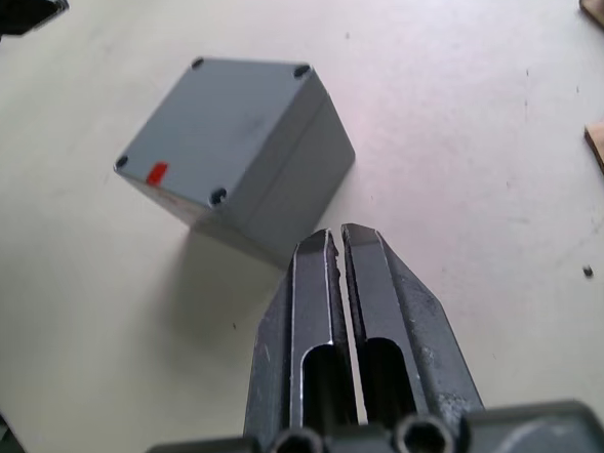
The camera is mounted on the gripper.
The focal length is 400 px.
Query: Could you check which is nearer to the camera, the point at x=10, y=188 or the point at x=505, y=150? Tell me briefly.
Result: The point at x=505, y=150 is the nearer one.
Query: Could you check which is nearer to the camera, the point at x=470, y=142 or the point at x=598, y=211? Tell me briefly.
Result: The point at x=598, y=211 is the nearer one.
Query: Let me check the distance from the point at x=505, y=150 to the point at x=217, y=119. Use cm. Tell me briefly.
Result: Best guess: 11.4 cm.
